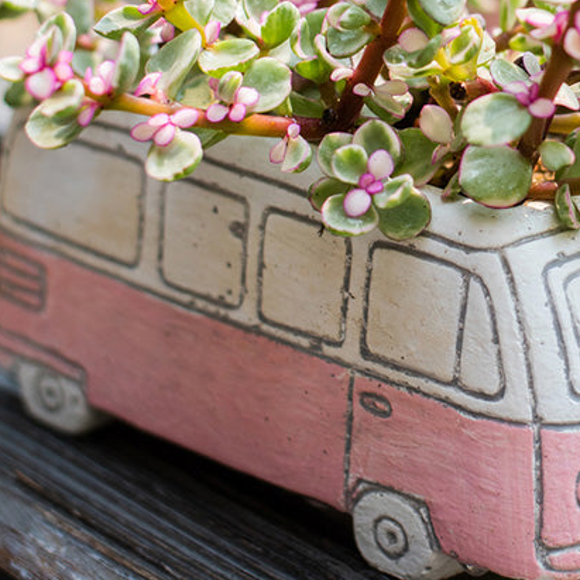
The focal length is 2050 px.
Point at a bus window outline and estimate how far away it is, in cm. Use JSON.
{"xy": [415, 370], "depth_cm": 36.0}
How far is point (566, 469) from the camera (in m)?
0.355
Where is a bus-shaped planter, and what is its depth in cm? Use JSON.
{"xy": [401, 353], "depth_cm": 36.1}
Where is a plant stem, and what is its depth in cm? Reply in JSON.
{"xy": [388, 24], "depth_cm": 35.4}
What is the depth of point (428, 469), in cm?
36.4
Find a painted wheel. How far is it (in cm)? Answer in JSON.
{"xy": [400, 538], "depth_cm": 37.1}
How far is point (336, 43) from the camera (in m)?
0.353
